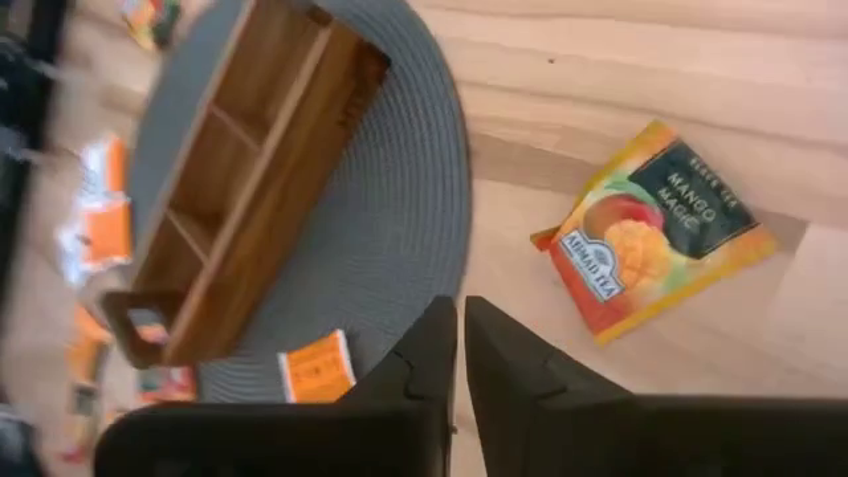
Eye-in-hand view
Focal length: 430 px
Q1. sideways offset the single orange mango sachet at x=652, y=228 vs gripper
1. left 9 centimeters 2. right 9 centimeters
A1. 2

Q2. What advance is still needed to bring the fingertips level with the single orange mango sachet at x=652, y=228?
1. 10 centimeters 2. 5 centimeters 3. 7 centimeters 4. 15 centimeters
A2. 3

